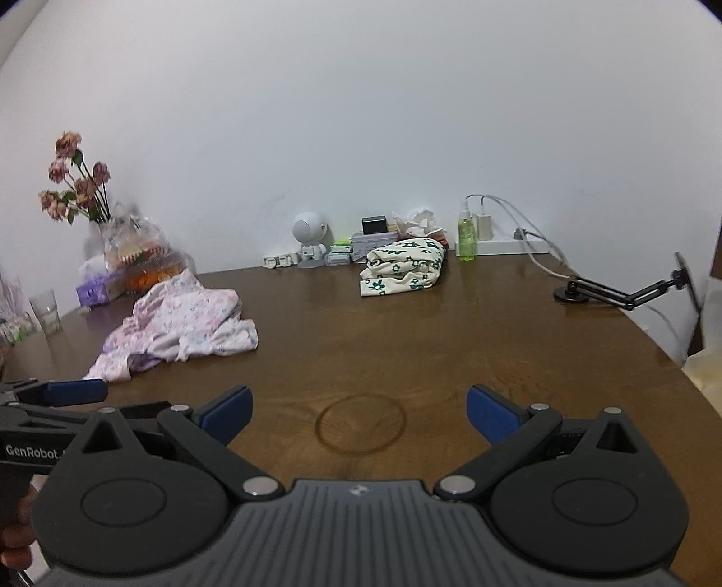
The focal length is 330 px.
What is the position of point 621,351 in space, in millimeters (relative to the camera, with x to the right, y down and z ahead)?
(295, 55, 296)

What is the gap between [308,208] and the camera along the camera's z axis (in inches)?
32.14

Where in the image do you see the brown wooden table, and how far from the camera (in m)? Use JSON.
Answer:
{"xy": [406, 339], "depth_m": 0.404}

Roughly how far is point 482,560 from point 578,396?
0.286 m

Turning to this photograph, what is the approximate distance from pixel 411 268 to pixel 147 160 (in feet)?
2.960

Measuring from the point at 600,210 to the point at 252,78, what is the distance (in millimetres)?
936

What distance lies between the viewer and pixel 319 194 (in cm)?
79.8

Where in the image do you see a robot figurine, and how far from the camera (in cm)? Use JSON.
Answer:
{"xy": [309, 242], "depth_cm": 78.8}

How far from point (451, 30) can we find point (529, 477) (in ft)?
2.836

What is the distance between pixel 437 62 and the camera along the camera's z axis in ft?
2.016

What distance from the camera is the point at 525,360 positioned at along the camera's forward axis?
0.321m

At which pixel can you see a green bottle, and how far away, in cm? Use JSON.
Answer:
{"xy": [466, 237], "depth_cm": 67.5}

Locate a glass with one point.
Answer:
[46,312]

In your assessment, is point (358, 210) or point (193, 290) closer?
point (193, 290)

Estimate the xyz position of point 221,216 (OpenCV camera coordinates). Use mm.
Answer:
(-392, -244, 871)

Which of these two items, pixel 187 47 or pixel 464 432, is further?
pixel 187 47

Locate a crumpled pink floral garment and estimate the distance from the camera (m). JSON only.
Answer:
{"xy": [181, 323], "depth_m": 0.483}

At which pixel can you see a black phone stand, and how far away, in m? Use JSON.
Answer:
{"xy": [617, 295], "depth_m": 0.394}

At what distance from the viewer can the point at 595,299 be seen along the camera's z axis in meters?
0.423

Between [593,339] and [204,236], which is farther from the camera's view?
[204,236]

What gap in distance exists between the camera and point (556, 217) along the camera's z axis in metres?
0.681

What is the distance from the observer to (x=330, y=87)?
27.10 inches

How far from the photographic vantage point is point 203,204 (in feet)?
2.849
